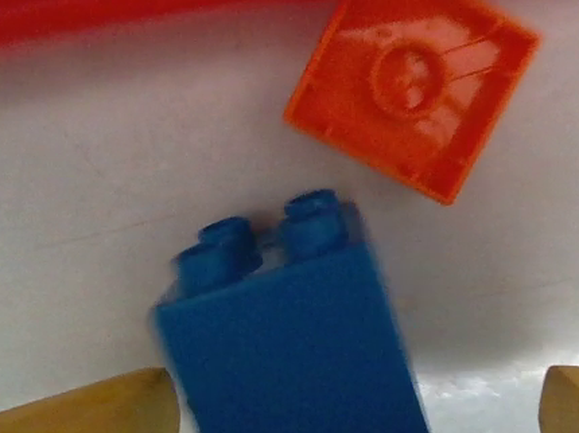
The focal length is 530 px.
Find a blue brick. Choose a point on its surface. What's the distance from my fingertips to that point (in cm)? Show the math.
Where the fingertips would meet: pixel (358, 395), depth ≈ 9.4 cm
Blue brick: pixel (302, 387), depth ≈ 7.4 cm
Ahead = object depth - fingertip depth = 7.4 - 9.4 = -2.0 cm
Right of the fingertips ≈ -0.8 cm
Down from the fingertips ≈ -0.8 cm
Straight-line distance = sqrt(ahead^2 + right^2 + down^2) = sqrt((-2.0)^2 + (-0.8)^2 + (-0.8)^2) = 2.3 cm
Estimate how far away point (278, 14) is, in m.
0.095
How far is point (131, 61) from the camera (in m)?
0.095
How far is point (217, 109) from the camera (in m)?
0.097
